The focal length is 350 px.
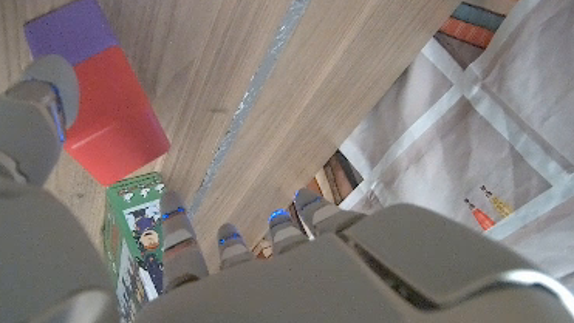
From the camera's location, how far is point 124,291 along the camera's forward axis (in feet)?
1.097

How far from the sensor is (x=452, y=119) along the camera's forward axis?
48.5cm

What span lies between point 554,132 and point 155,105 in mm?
398

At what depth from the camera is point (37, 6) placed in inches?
6.43

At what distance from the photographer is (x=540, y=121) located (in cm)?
41.4

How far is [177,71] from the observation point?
254 mm

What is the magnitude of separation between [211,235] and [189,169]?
0.692 ft

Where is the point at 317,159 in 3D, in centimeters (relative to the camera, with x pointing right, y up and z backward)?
(4.4, 0.1, -57.4)

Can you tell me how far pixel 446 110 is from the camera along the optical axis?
48.8 centimetres

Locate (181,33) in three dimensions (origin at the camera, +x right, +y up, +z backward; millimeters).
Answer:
(-73, 81, -232)

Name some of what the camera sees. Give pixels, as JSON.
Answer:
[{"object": "toy", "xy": [96, 88]}]

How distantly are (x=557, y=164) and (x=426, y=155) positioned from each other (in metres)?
0.134

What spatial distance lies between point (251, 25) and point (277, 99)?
4.25 inches

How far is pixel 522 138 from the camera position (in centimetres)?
43.1

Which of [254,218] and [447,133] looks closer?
[447,133]

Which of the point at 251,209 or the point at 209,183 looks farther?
the point at 251,209

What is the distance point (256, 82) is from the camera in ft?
1.065

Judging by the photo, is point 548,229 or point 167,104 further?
point 548,229
